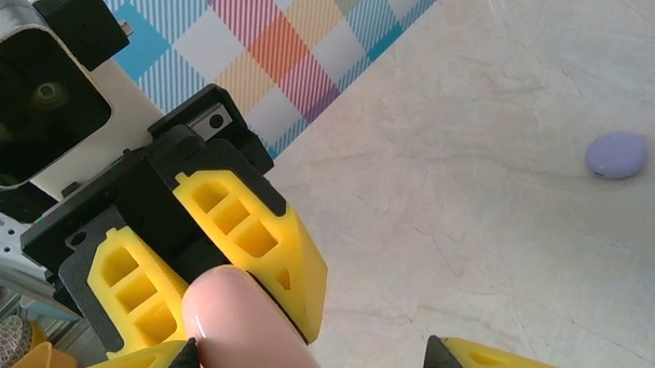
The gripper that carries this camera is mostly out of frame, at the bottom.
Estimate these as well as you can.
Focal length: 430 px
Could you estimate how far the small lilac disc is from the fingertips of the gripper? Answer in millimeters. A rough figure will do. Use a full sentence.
From the fingertips, the distance to the small lilac disc comes to 435mm.
